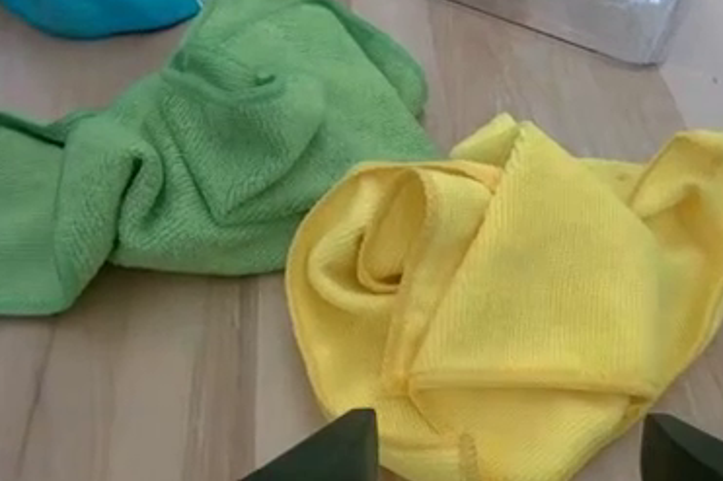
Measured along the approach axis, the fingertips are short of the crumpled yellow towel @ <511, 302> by 11.1 centimetres.
